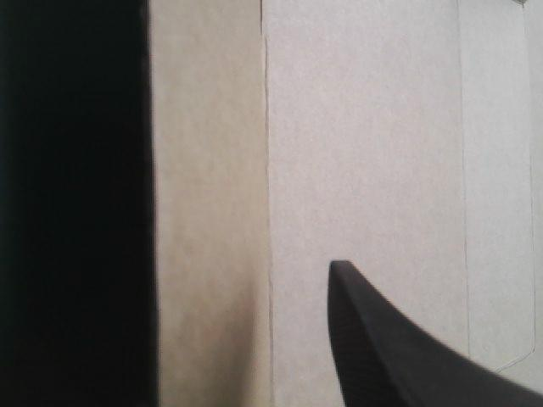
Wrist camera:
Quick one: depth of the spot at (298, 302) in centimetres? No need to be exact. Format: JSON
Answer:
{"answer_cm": 19}
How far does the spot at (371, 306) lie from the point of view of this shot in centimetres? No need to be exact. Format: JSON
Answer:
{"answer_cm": 9}
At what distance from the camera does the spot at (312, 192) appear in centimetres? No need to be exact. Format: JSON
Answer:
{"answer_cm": 20}
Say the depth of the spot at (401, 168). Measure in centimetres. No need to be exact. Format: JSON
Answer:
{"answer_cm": 26}
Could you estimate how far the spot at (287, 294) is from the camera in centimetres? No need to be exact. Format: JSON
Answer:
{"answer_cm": 18}
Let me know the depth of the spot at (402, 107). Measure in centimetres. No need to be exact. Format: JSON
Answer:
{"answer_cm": 26}
